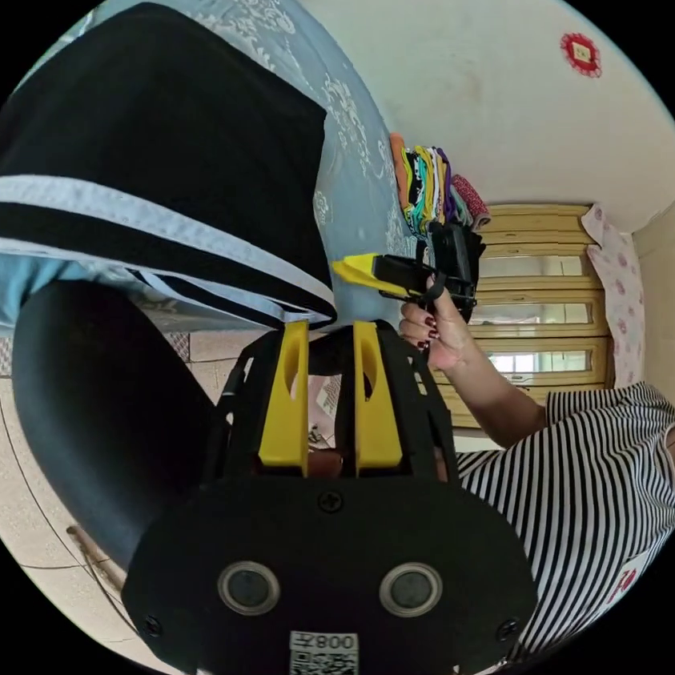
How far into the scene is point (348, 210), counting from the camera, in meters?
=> roughly 0.479 meters
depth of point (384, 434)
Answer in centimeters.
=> roughly 7.1 centimeters
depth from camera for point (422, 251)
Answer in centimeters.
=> roughly 99.2 centimeters
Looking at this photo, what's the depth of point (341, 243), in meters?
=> roughly 0.445 meters
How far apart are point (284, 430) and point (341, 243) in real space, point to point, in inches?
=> roughly 17.3 inches
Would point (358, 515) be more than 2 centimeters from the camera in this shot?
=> yes
